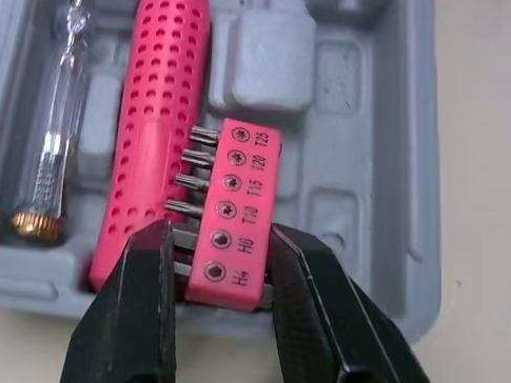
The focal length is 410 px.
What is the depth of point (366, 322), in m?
0.065
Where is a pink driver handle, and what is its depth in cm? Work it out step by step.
Location: (170, 41)
Edge pixels: (120, 121), (189, 134)
Apparent size = √((189 - 120)² + (134 - 121)²) = 70 px
Real size ≈ 1.9 cm
Depth = focal length · real size / apparent size = 410 · 1.9 / 70 = 11.1 cm
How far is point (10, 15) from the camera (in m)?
0.110
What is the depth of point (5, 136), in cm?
10.7
